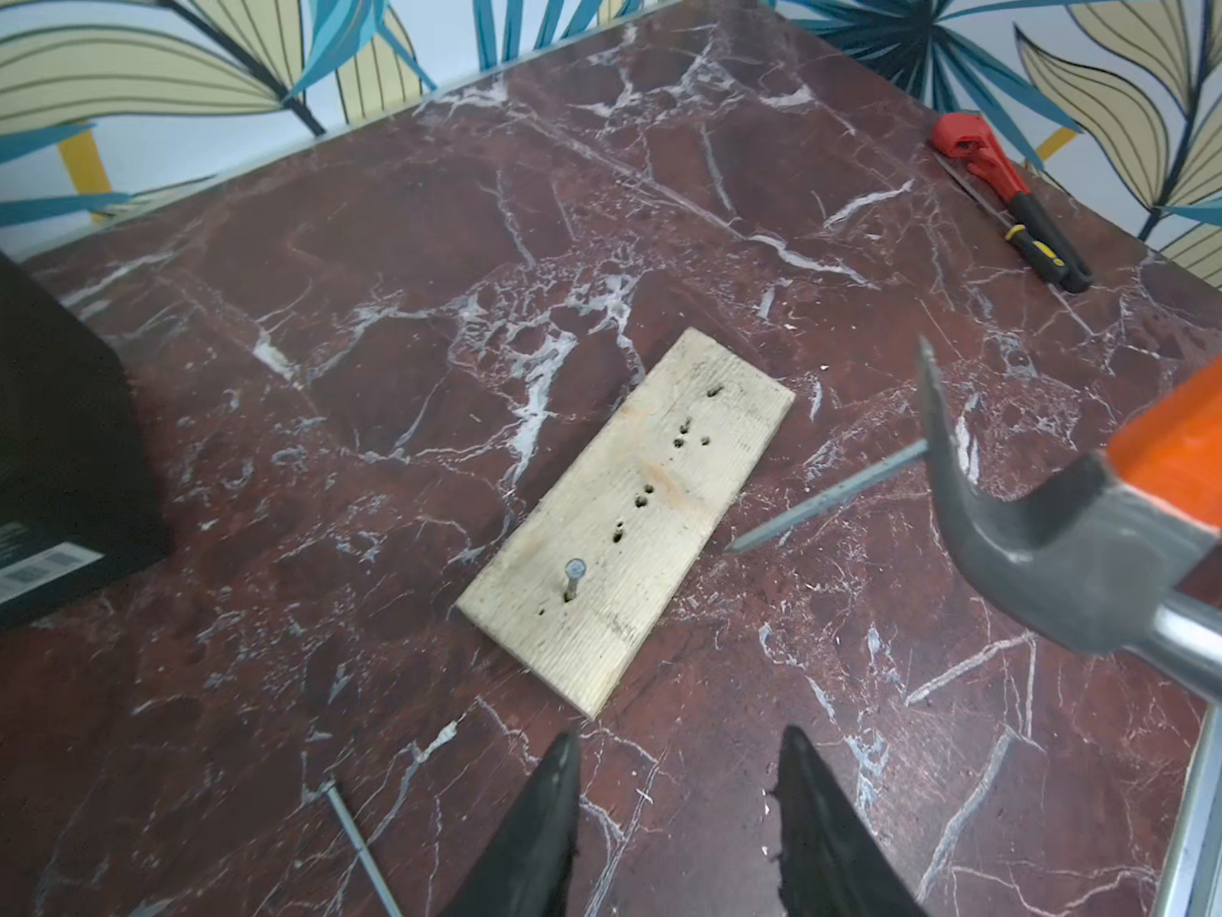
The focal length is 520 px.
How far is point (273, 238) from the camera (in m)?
0.363
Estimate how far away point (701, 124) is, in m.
0.493
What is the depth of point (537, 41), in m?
0.540
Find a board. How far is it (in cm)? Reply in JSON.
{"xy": [630, 513], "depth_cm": 26.6}
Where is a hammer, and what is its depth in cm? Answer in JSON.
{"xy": [1078, 555], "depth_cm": 11.2}
